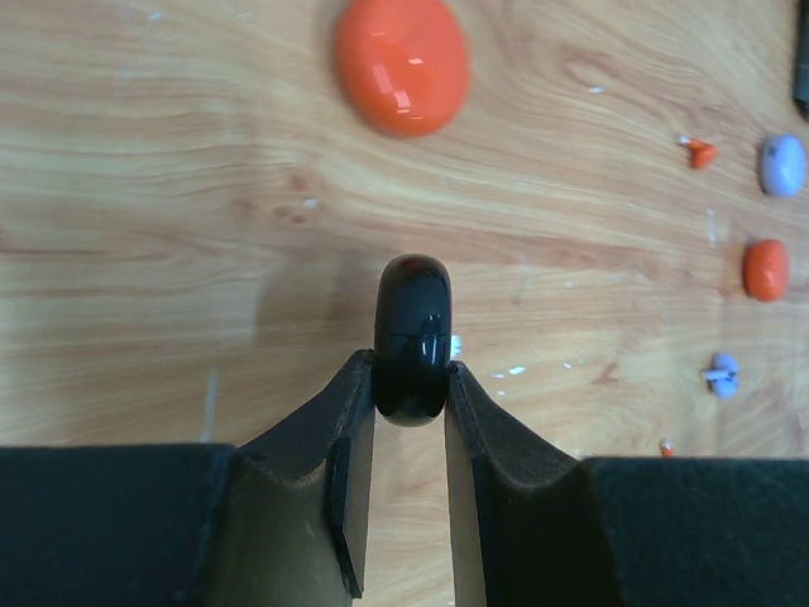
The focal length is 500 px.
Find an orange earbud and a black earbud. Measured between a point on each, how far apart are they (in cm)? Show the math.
Orange earbud: pixel (703, 152), depth ~ 31.3 cm
Black earbud: pixel (413, 300), depth ~ 12.5 cm
Difference in the image plane ~ 21.0 cm
Depth difference = 31.3 - 12.5 = 18.8 cm
Total distance = sqrt(difference in the image plane**2 + depth difference**2) = sqrt(21.0**2 + 18.8**2) = 28.2 cm
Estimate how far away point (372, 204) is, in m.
0.173
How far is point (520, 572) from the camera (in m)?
0.056
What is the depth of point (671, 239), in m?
0.308
